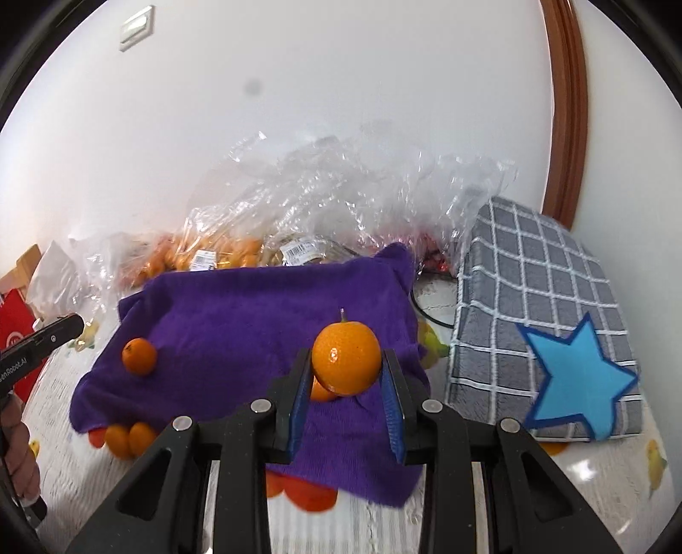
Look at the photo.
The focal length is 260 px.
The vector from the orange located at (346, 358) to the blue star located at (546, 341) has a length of 22.4 centimetres.
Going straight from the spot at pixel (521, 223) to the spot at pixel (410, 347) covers 25.7 centimetres.
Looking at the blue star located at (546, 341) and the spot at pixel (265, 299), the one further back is the spot at pixel (265, 299).
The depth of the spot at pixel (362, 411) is 18.5 centimetres.
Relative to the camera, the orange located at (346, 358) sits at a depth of 10.0 centimetres.
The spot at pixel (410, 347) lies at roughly 18.4 centimetres from the camera.
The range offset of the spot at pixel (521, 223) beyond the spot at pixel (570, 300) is 6.9 centimetres.
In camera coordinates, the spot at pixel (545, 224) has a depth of 29.0 centimetres.
